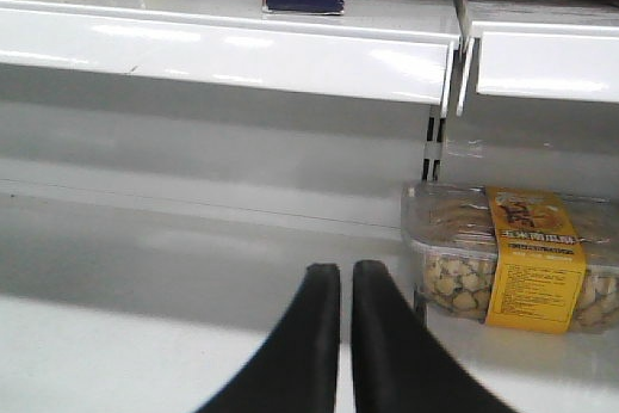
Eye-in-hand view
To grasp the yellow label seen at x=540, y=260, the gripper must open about 7.1 centimetres.
